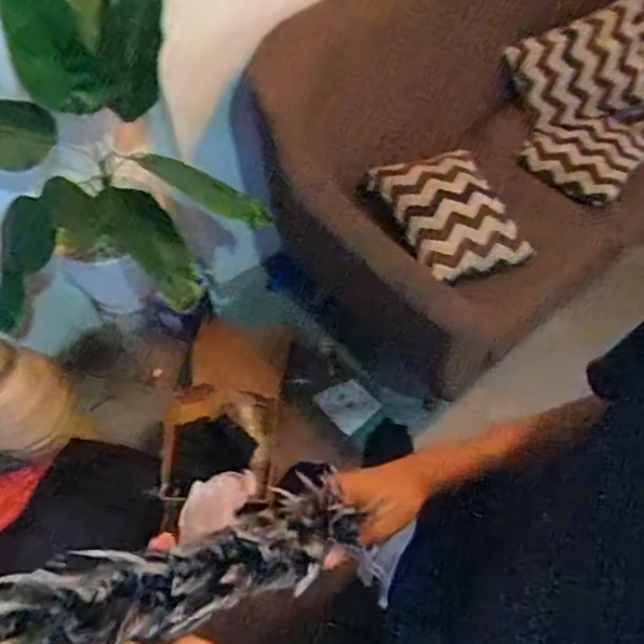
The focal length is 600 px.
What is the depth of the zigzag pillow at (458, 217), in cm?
143.3
